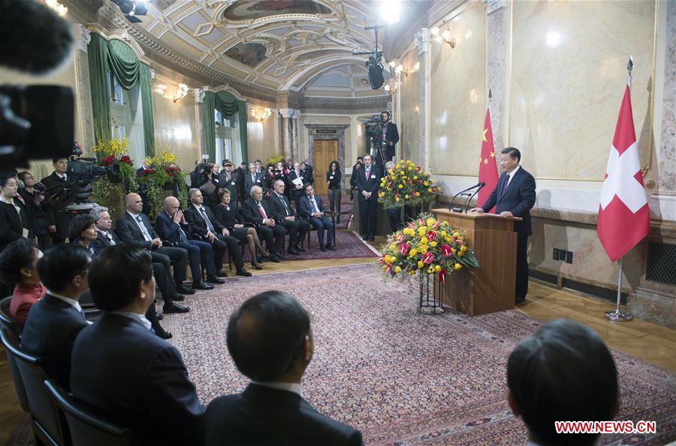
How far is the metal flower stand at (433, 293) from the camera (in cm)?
428.1
